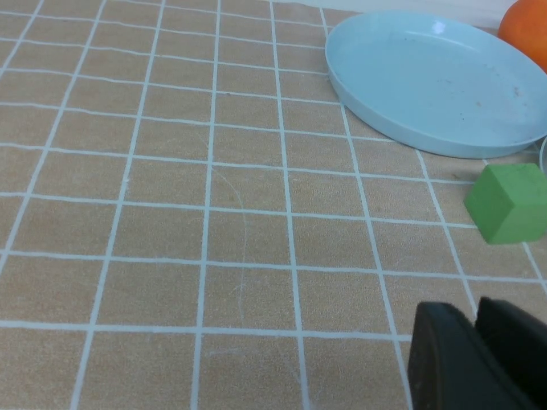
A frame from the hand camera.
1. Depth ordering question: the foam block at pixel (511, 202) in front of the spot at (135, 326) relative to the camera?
no
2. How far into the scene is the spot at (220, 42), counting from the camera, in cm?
about 42.4 cm
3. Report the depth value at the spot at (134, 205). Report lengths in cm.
about 28.8 cm
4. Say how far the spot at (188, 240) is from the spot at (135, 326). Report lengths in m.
about 0.058 m
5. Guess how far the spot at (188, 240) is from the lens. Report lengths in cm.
about 27.7 cm
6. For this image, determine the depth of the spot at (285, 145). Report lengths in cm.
about 34.4 cm
